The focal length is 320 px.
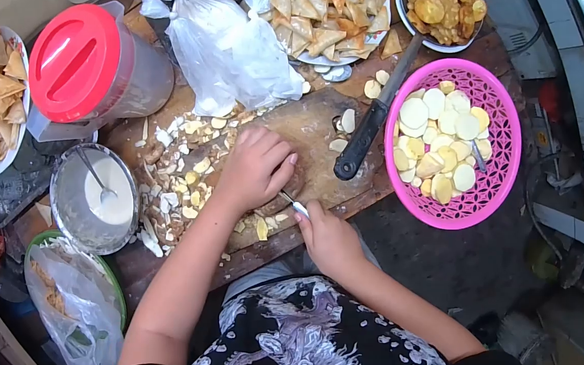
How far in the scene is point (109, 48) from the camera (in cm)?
25.1

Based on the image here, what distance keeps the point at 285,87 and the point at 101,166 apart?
0.345m

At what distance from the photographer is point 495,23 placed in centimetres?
117.3

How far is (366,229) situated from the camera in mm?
1354

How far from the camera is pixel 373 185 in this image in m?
0.517

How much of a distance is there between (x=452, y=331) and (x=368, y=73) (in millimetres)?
412

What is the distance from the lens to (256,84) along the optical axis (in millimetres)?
443

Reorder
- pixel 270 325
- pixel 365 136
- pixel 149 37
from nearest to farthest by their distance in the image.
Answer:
pixel 270 325, pixel 365 136, pixel 149 37

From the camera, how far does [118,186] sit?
501 millimetres

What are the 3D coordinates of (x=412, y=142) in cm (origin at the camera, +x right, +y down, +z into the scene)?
(19.9, -6.7, 49.0)

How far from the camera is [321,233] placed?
435 mm

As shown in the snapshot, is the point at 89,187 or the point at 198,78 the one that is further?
the point at 89,187

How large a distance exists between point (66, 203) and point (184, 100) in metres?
0.274

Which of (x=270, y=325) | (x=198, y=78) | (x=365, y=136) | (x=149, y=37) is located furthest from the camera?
(x=149, y=37)

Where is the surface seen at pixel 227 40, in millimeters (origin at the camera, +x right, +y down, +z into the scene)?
(-90, -202, 406)

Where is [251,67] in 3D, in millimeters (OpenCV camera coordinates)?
(-55, -158, 410)

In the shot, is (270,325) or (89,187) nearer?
(270,325)

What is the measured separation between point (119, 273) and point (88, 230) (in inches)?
4.44

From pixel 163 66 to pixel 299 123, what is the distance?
249 mm

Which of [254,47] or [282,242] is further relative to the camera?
[282,242]

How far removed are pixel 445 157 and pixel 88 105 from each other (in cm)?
51.5

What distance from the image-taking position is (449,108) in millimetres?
479

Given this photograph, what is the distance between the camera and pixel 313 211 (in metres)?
0.458
